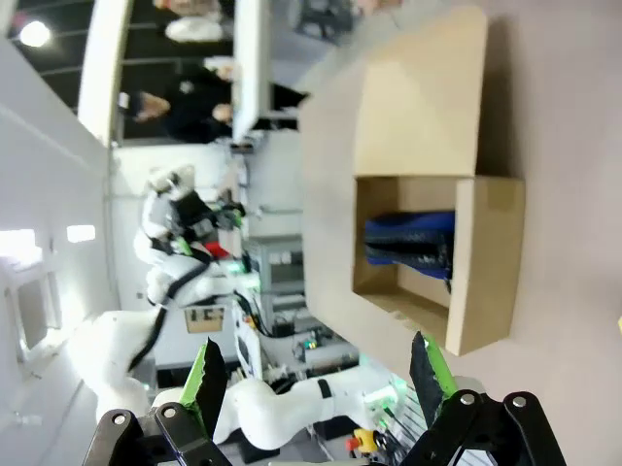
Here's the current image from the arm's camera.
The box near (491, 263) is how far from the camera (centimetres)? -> Around 32.0 centimetres
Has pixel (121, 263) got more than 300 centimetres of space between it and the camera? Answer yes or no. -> Yes
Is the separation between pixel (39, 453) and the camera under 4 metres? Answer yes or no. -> Yes
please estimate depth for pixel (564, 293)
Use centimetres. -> Around 28.8 centimetres
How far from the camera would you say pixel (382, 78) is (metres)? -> Around 0.452 metres
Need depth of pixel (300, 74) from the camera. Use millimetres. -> Around 3290 millimetres
